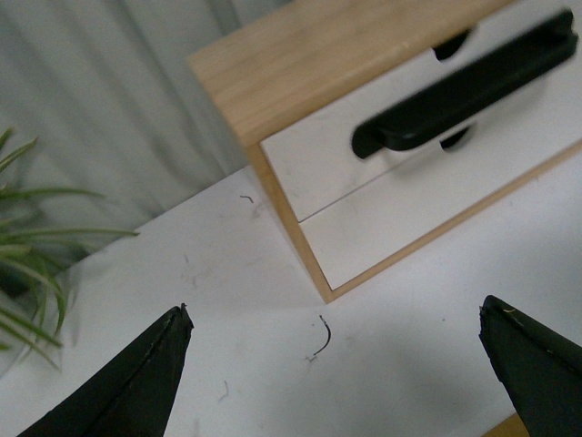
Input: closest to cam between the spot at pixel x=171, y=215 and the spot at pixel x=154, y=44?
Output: The spot at pixel x=171, y=215 and the spot at pixel x=154, y=44 differ in depth, and the closer of them is the spot at pixel x=154, y=44.
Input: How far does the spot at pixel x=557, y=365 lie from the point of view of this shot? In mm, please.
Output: The distance from the camera to the spot at pixel x=557, y=365 comes out to 74 millimeters.
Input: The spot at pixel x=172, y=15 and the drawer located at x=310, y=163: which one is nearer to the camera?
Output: From the camera's viewpoint, the closer of the spot at pixel x=172, y=15 and the drawer located at x=310, y=163 is the drawer located at x=310, y=163.
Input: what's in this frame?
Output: A small wood-framed box with white front panels and a black handle sits tilted in view on a marked white surface, with a green spiky-leaved plant at the left, a pale curtain behind and two dark gripper fingers at the lower edges.
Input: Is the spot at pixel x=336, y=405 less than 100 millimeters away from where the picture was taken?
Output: no
